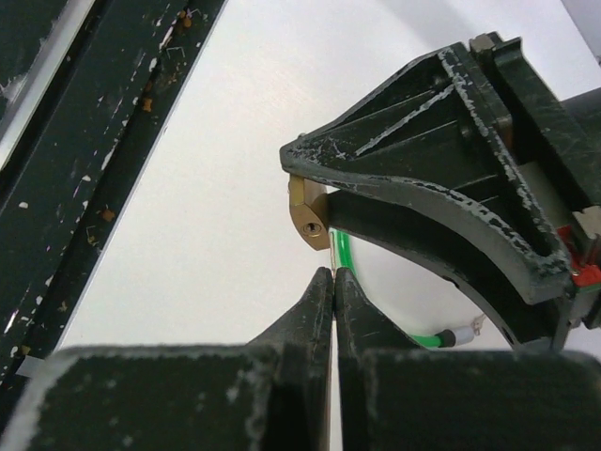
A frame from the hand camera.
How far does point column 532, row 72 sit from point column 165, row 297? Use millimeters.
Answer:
279 millimeters
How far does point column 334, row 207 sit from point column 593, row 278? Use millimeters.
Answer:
117 millimeters
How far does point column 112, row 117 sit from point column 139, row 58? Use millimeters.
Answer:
48 millimeters
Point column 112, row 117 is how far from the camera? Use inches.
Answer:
11.3 inches
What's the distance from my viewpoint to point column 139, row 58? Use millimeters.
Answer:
297 millimeters
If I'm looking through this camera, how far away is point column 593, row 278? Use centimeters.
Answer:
10.5 centimeters
